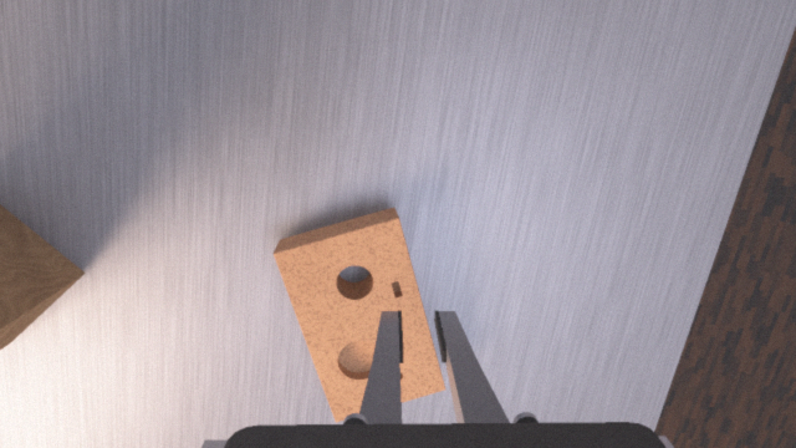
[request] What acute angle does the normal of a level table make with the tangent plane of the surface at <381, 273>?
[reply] Roughly 90°
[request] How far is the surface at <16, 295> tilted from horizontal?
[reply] Roughly 90°
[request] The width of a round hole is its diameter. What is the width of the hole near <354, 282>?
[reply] Roughly 2 centimeters
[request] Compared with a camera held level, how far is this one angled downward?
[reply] Roughly 73°
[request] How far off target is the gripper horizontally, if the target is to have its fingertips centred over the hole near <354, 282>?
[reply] Roughly 3 centimeters
